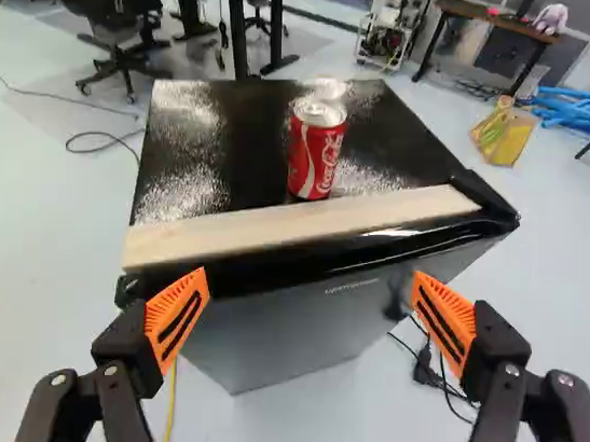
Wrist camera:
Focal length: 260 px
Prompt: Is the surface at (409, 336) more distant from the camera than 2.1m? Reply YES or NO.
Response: NO

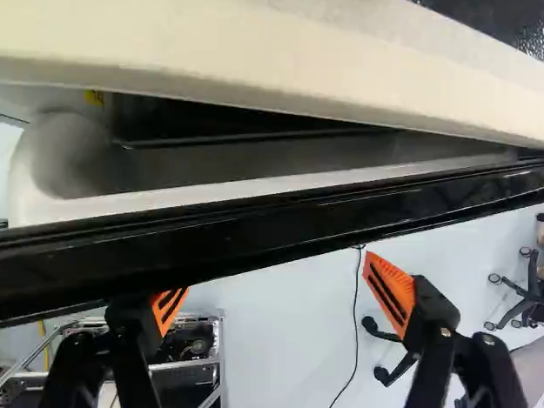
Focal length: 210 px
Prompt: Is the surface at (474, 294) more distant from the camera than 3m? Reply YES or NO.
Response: NO

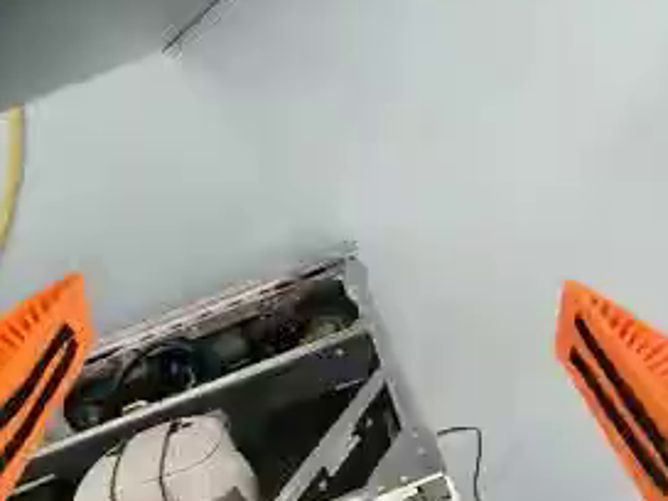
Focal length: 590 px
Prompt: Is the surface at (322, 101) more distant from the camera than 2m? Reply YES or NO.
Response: NO

